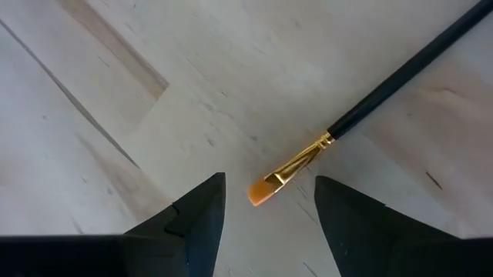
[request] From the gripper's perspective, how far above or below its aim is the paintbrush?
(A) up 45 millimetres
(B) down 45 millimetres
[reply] A
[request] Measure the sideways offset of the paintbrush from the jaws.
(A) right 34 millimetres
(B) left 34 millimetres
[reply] A
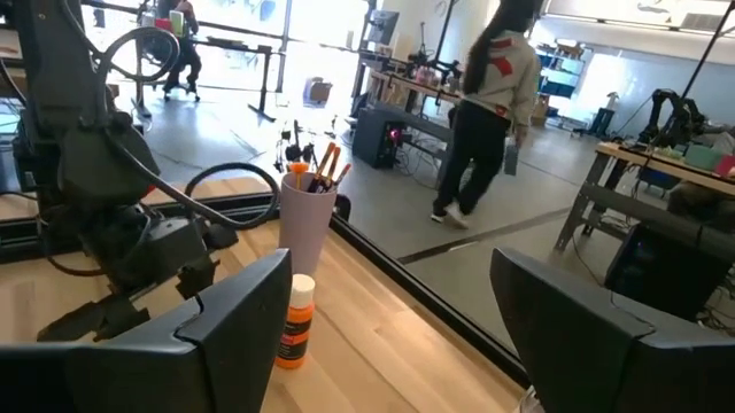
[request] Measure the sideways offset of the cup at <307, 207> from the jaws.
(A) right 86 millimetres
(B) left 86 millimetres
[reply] B
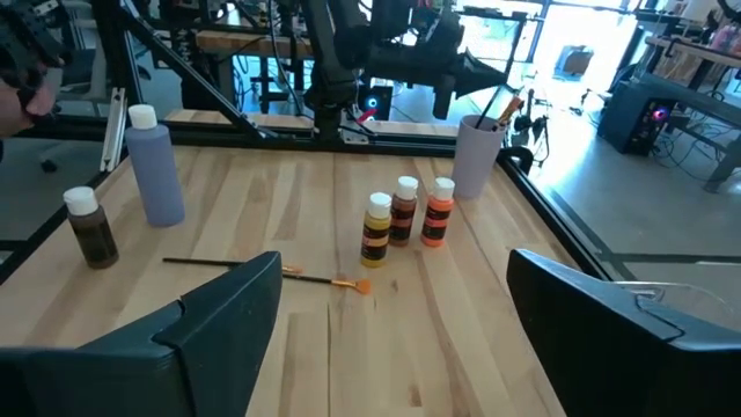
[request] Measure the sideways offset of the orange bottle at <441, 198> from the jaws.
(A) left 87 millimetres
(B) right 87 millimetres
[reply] B
